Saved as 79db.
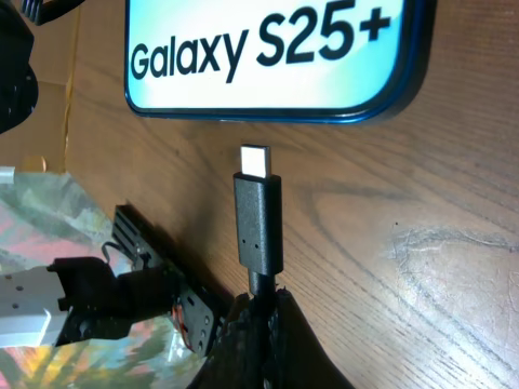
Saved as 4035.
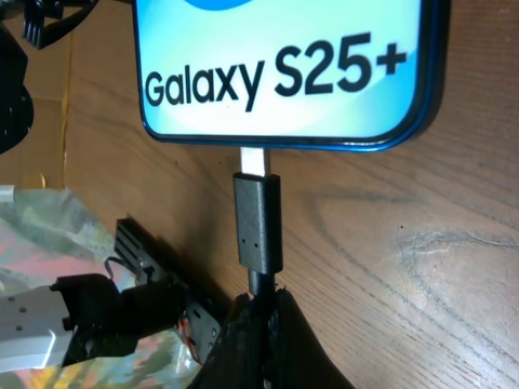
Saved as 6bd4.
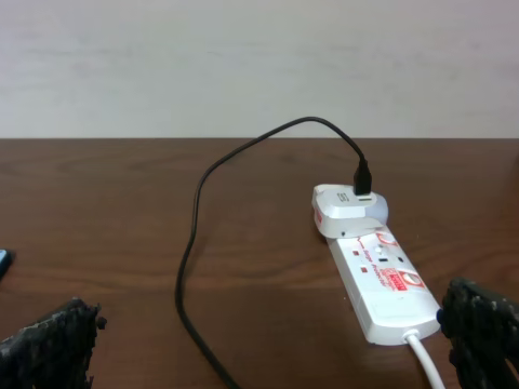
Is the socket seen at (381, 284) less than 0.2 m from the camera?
no
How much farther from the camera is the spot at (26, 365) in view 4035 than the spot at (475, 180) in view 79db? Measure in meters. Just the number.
0.084
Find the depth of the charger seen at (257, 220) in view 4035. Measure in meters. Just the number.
0.085
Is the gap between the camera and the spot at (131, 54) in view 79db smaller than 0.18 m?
yes
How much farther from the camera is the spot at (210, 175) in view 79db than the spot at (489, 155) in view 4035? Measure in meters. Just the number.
0.204
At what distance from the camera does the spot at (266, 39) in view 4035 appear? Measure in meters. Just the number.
0.066
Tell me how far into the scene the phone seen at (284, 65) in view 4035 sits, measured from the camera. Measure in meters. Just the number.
0.065
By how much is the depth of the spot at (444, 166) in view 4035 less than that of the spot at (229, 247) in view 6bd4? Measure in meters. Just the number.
0.124
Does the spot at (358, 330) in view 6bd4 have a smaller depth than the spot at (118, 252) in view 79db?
yes
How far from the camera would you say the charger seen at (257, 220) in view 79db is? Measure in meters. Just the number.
0.088
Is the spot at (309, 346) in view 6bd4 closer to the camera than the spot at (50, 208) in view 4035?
yes
